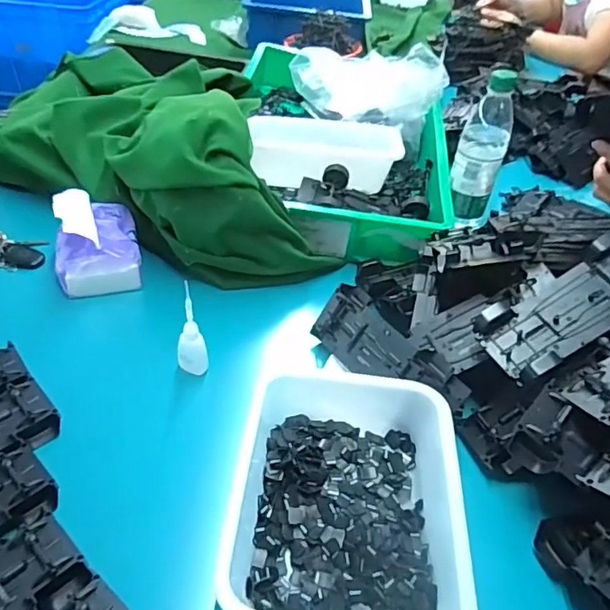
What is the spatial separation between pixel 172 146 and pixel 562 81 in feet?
2.818

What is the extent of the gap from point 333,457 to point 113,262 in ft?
1.227

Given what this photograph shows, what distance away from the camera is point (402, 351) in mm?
552

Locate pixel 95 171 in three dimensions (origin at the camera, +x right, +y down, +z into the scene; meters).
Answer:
(-0.303, -0.189, 0.756)

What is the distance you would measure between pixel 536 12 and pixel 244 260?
154.9 cm

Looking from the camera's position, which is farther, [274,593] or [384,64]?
[384,64]

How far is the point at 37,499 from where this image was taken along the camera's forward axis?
1.405 feet

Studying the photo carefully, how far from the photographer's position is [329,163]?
80.0 centimetres

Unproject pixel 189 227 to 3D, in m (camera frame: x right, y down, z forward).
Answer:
(-0.146, -0.095, 0.659)

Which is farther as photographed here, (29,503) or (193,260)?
(193,260)

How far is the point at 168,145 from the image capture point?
61.3 centimetres

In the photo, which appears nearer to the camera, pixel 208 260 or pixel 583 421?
pixel 583 421

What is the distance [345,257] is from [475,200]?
0.212 m

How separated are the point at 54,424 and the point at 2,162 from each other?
0.512m

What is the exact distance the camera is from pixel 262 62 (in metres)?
1.132

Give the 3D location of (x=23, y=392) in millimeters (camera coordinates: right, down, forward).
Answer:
(-288, 90, 509)

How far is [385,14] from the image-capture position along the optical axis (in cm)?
170.3

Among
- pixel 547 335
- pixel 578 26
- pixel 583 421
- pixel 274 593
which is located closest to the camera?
pixel 274 593

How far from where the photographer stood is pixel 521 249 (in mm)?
555

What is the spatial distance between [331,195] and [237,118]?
7.21 inches

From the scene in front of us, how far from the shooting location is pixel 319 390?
53.5cm

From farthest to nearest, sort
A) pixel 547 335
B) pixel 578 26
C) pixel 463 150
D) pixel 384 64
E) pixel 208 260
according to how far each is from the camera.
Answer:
pixel 578 26, pixel 384 64, pixel 463 150, pixel 208 260, pixel 547 335

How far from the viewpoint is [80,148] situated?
768mm
